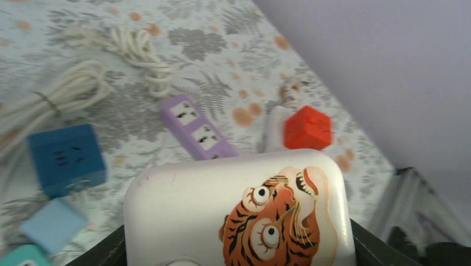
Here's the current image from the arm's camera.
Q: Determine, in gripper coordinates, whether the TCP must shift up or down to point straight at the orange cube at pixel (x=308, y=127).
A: Down
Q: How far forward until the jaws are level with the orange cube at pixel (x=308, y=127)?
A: 28.5 cm
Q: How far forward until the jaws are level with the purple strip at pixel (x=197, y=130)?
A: 25.9 cm
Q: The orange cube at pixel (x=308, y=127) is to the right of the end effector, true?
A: Yes
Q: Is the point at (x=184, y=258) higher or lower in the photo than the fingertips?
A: Lower
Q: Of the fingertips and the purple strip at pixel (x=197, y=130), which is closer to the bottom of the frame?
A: The fingertips
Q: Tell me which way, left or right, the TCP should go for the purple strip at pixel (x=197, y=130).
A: Left
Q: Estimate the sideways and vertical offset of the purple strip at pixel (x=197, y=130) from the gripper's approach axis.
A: 6.5 cm to the left, then 8.0 cm down
